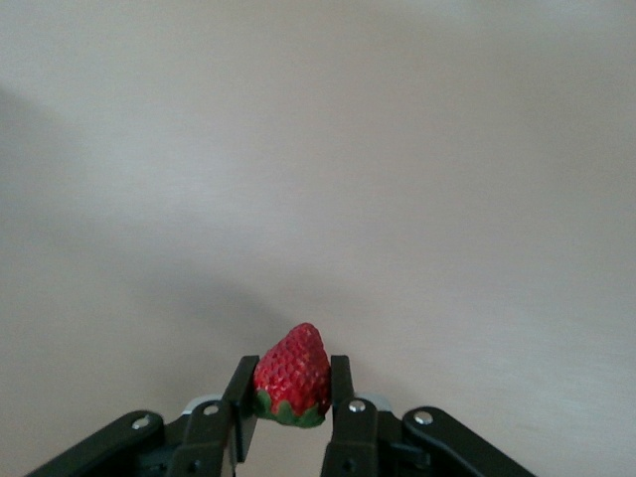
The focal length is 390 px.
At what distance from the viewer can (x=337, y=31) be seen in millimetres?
296

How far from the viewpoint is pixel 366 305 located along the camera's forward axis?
0.242 meters

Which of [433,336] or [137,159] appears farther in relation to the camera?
[137,159]

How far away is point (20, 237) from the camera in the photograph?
0.297 m

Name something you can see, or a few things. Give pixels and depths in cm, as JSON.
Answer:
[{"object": "strawberry", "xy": [292, 376], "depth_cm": 14.0}]

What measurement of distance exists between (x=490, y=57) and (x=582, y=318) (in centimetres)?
18.4

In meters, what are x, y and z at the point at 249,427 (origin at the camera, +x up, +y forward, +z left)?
(-0.067, 0.137, 0.025)

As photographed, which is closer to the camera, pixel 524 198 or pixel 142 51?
pixel 524 198

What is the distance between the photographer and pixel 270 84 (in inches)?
11.57

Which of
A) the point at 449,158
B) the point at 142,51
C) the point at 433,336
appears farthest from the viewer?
the point at 142,51

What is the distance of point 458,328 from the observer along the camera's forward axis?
0.755 ft

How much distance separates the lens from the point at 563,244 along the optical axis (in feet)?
0.763

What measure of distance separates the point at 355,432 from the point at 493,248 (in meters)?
0.171

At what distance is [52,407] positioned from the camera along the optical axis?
0.259 metres

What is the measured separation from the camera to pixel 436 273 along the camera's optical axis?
240 millimetres

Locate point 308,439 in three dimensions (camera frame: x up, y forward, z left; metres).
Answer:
(-0.118, 0.225, 0.007)

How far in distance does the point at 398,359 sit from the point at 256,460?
10.4 cm

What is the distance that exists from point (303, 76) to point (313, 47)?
0.026m
